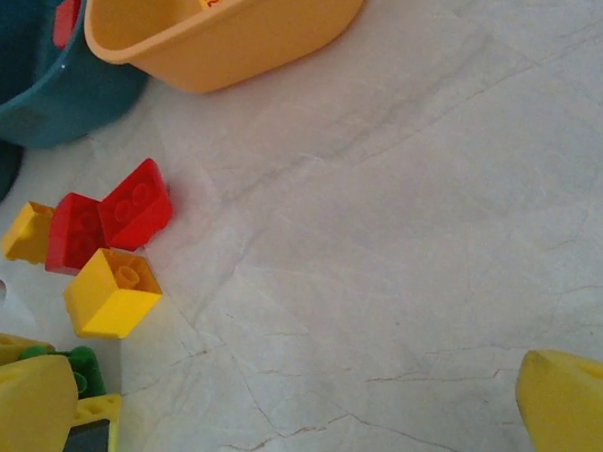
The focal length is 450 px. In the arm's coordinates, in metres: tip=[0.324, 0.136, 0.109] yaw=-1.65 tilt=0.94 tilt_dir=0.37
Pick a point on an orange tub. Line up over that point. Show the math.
Orange tub: at (292, 15)
Where the gripper would land: (422, 375)
Error right in the picture ~ -0.030 m
Error up in the picture ~ 0.156 m
Picture right, in the arm's axes = (cos(yaw), sin(yaw)) = (cos(-1.65), sin(-1.65)) = (-0.079, -0.997)
Picture up, in the arm's axes = (-sin(yaw), cos(yaw)) = (0.997, -0.079)
Move = error right * picture right + error up * picture up = -0.030 * (-0.079, -0.997) + 0.156 * (0.997, -0.079) = (0.158, 0.018) m
Target = tip + move = (0.324, 0.136) + (0.158, 0.018) = (0.482, 0.154) m
Distance to move = sqrt(0.158**2 + 0.018**2) = 0.159 m
Lined up before the move (within 0.02 m)? 0.159 >= 0.02, so no
